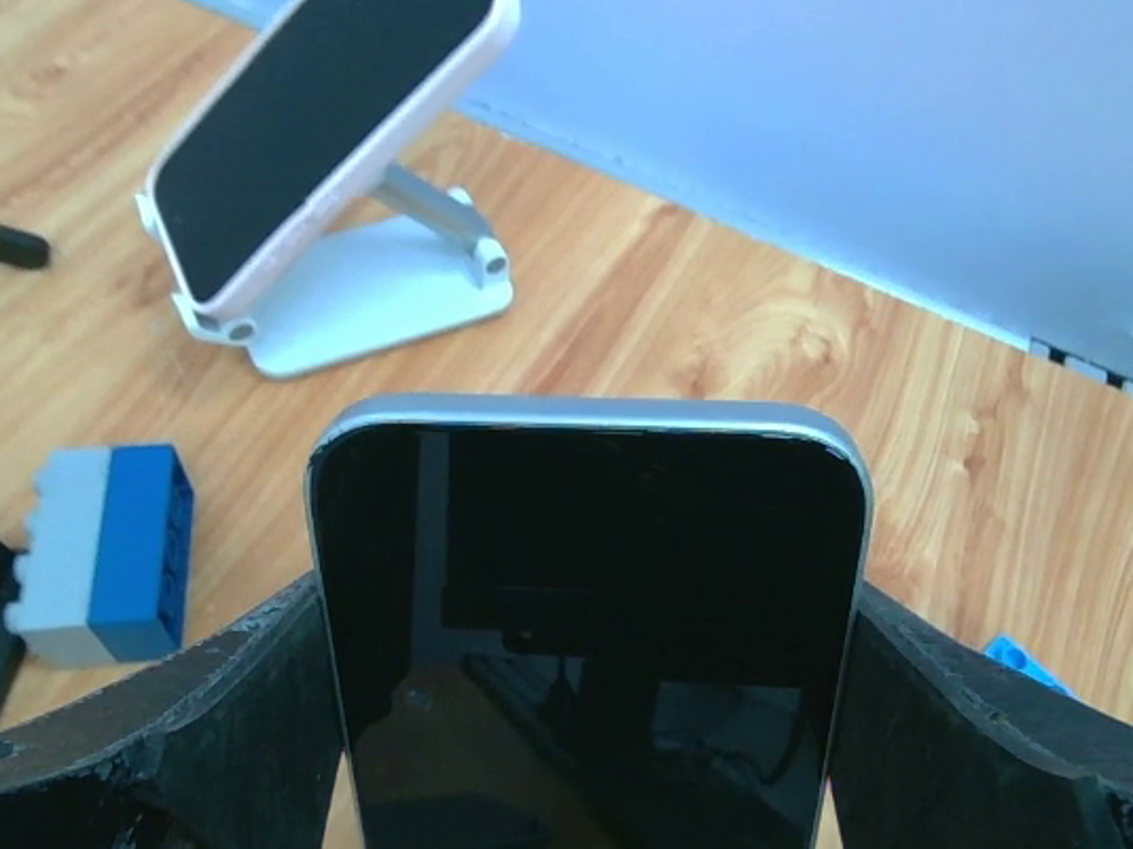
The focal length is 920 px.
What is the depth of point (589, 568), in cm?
11.7
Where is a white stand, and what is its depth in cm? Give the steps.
Position in the image: (399, 278)
Endpoints: (249, 355), (482, 217)
Apparent size = √((482 − 249)² + (355 − 217)²) = 271 px
Physical size ≈ 10.8 cm
Distance = focal length × physical size ÷ apparent size = 920 × 10.8 ÷ 271 = 36.7 cm
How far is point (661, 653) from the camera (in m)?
0.123
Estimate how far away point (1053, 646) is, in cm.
33.9
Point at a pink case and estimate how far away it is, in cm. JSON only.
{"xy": [354, 176], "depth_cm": 28.6}
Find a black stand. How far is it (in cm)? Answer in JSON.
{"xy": [11, 250], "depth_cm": 36.2}
